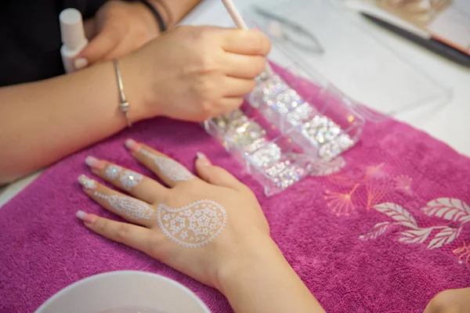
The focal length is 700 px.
> Which object lies further away from the lens, the silver bracelet or the black pen seen at column 425, row 42?
(A) the black pen
(B) the silver bracelet
A
> Which of the metal tweezers and the nail polish bottle is at the greater distance from the camera?
(A) the metal tweezers
(B) the nail polish bottle
A
> Distance, the nail polish bottle seen at column 71, row 38 to the black pen seen at column 425, row 42?
(A) 641 mm
(B) 103 mm
(C) 189 mm
(D) 349 mm
D
> In three-dimensional space, how far apart are the metal tweezers seen at column 294, row 29 and the spot at column 135, row 112?
(A) 206 mm
(B) 117 mm
A
> distance from camera to the spot at column 228, row 62?
(A) 279 mm
(B) 129 mm
(C) 605 mm
(D) 1311 mm
C
